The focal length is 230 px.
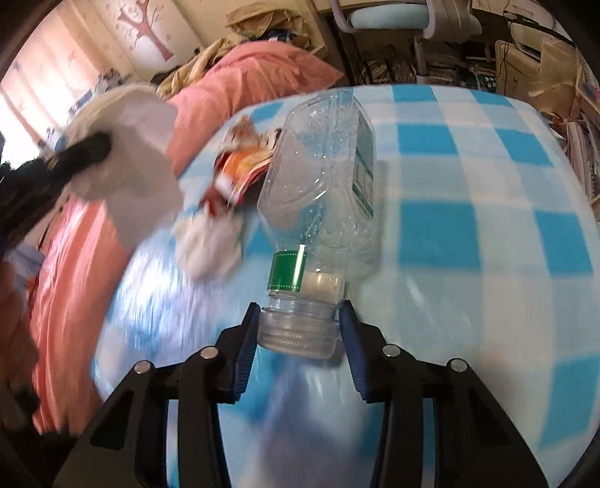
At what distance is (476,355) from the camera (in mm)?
88

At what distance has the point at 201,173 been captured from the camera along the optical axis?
28.5cm

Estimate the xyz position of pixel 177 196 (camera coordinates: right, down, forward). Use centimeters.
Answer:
(-9.8, -4.5, 16.2)

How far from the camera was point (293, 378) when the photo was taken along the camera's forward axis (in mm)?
120

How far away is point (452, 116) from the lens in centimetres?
18.0

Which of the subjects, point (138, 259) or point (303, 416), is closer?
point (303, 416)

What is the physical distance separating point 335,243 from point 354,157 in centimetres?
5.0

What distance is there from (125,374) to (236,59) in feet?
2.538

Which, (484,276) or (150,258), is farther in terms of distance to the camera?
(150,258)

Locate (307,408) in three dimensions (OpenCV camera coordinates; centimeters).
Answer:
(0.4, 8.7, 10.8)

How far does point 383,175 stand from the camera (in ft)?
0.569

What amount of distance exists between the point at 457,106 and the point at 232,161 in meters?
0.272

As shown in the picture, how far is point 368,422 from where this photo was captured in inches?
3.67

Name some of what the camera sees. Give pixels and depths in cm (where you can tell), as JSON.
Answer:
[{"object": "clear plastic bottle", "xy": [319, 180]}, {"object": "table", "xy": [488, 188], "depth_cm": 12.9}, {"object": "white crumpled tissue", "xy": [210, 240], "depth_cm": 19.5}, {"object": "bag", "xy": [143, 169], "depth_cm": 12.1}, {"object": "wrapper", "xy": [240, 165], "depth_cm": 21.4}]

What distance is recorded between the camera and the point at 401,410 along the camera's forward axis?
4.9 cm

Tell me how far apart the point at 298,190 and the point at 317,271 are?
4.5 centimetres

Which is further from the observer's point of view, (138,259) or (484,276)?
(138,259)

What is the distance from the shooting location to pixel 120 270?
0.244 m
